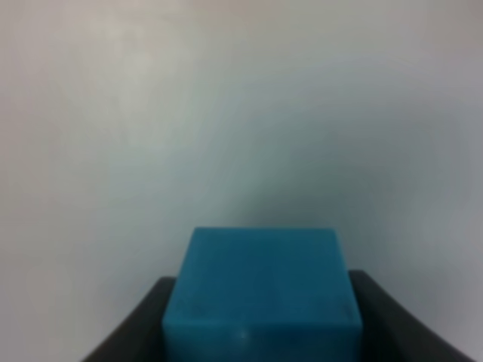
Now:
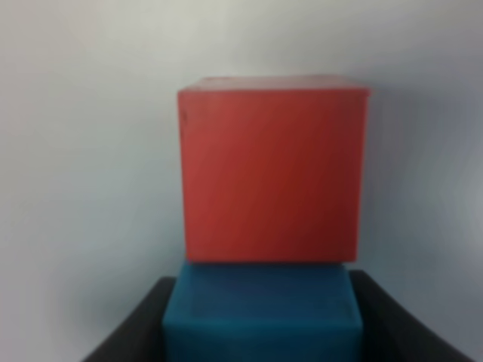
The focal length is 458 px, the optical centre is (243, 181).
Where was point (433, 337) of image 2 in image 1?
on the gripper
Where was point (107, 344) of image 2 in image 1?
on the gripper
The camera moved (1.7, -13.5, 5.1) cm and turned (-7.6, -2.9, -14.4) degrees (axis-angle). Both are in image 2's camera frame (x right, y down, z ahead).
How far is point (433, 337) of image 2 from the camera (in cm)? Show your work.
In image 1: it moves with the camera, so can't triangulate
Depth ≈ 9.9 cm
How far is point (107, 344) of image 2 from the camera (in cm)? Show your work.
In image 1: it moves with the camera, so can't triangulate
Depth ≈ 10.3 cm
